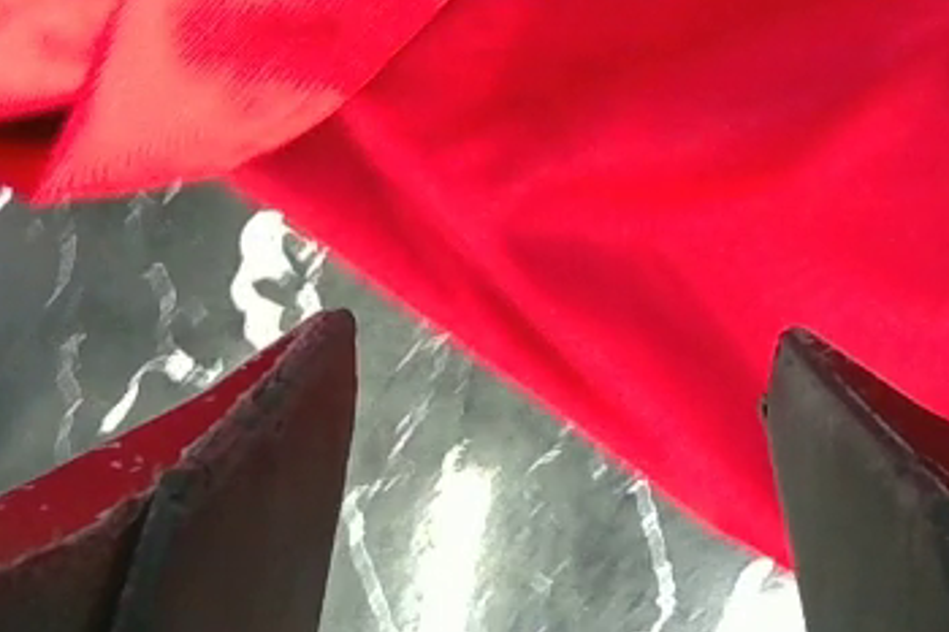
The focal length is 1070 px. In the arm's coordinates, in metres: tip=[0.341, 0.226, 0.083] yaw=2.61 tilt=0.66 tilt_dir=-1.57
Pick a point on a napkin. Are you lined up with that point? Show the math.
Napkin: at (711, 88)
Going straight down, the gripper lands at: (676, 214)
Error right in the picture ≈ 0.006 m
Error up in the picture ≈ 0.025 m
Picture right, in the arm's axes = (cos(yaw), sin(yaw)) = (cos(2.61), sin(2.61)) = (-0.862, 0.507)
Picture up, in the arm's axes = (-sin(yaw), cos(yaw)) = (-0.507, -0.862)
Move = error right * picture right + error up * picture up = 0.006 * (-0.862, 0.507) + 0.025 * (-0.507, -0.862) = (-0.018, -0.019) m
Target = tip + move = (0.341, 0.226) + (-0.018, -0.019) = (0.323, 0.207) m
Length of the move = sqrt((-0.018)^2 + (-0.019)^2) = 0.026 m
Lined up (within 0.02 m)? 0.026 >= 0.02, so no
